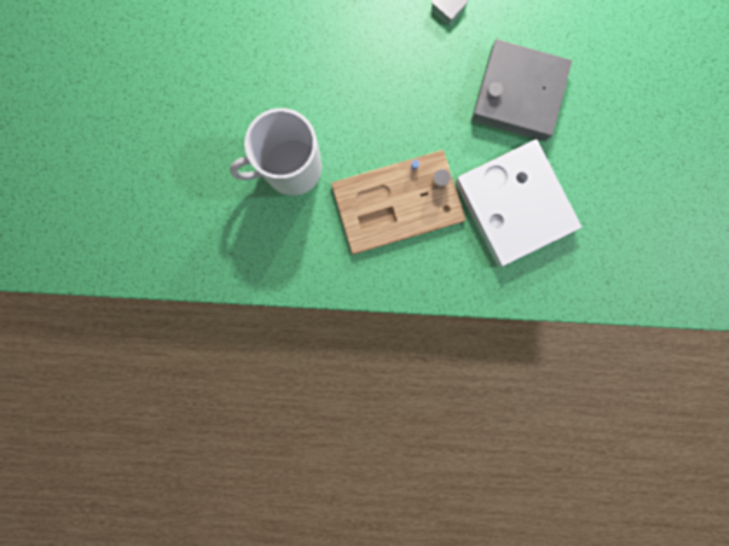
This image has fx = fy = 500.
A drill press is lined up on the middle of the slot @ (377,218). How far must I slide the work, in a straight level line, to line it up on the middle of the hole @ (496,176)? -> 17 centimetres
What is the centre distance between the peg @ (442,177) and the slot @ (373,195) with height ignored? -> 10 centimetres
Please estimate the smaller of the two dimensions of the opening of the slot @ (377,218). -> 2 centimetres
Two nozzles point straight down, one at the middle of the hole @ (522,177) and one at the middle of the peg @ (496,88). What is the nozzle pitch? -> 12 centimetres
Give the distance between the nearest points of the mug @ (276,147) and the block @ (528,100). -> 22 centimetres
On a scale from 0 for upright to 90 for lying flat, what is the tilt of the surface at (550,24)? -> 90°
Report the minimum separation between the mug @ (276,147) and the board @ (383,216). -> 2 centimetres
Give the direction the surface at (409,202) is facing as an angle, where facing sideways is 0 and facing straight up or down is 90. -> 90°
